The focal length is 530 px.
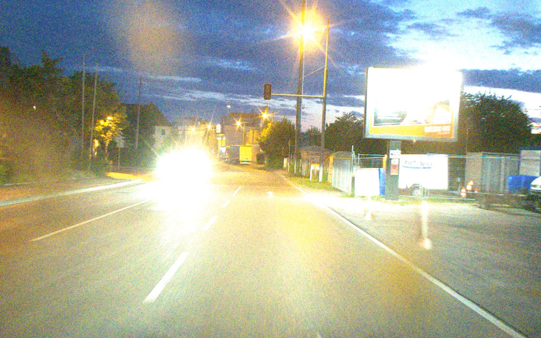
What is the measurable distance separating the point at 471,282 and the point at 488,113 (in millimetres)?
36886

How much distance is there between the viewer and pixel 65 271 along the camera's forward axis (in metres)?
7.28

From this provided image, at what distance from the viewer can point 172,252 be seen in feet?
29.4

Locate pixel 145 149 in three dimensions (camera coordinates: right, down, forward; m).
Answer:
(-17.78, -2.70, 75.59)

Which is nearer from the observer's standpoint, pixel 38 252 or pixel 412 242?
pixel 38 252

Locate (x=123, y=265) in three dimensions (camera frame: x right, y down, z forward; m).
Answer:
(-2.15, 1.34, 7.80)

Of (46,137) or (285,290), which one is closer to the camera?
(285,290)

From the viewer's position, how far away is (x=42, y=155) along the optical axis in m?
25.2

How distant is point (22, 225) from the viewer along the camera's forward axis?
12.2m

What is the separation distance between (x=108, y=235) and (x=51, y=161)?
1846cm

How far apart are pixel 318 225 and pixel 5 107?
37.6 metres

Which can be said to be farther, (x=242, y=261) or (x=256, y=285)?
(x=242, y=261)

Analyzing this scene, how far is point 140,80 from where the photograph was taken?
67.1 metres

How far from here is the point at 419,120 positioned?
22849 mm

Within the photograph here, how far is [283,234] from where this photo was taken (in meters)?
11.5

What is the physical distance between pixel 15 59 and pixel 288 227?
66.2 meters

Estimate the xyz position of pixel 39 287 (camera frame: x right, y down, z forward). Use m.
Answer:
(-2.76, 1.35, 6.40)

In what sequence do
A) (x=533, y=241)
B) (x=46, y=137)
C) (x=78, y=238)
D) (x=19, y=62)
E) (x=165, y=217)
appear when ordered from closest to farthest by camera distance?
1. (x=78, y=238)
2. (x=533, y=241)
3. (x=165, y=217)
4. (x=46, y=137)
5. (x=19, y=62)

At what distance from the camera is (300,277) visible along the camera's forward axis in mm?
7213

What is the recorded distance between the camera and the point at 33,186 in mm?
22941

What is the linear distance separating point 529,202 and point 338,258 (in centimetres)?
1217

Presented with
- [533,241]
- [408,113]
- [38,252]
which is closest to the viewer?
[38,252]

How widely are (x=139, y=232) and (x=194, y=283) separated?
4927mm
